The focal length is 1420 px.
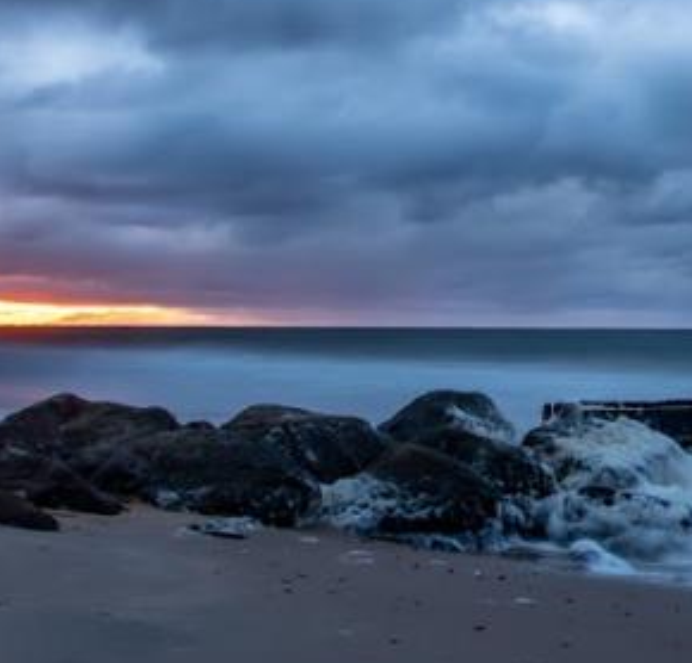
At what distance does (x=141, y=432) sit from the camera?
17.2 metres

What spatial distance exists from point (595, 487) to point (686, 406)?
731 centimetres

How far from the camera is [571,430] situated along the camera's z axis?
18.0 metres

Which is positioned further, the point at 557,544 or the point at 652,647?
the point at 557,544

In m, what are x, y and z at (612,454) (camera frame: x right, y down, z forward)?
(3.15, 1.46, 16.92)

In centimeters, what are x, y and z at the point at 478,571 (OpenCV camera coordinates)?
(106, 192, 1139)

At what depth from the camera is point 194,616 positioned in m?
7.95

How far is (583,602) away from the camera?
993 cm

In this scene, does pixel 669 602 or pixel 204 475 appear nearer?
pixel 669 602

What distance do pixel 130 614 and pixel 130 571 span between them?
154cm

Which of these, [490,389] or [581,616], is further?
[490,389]

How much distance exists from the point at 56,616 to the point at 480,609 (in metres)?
2.92

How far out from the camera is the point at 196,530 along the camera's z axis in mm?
12088

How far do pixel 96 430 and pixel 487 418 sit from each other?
536 centimetres

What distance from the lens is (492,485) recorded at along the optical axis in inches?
582

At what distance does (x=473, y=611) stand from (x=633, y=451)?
9.04 m

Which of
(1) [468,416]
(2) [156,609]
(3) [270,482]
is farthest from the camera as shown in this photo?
(1) [468,416]

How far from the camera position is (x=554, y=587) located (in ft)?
34.9

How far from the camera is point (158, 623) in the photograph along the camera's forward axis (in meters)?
7.63

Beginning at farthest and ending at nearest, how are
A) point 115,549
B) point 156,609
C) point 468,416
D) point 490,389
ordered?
point 490,389
point 468,416
point 115,549
point 156,609

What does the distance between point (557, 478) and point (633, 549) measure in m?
1.94

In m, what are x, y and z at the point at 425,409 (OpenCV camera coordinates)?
(1.08, 1.05, 19.19)

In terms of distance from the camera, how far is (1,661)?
20.6 ft
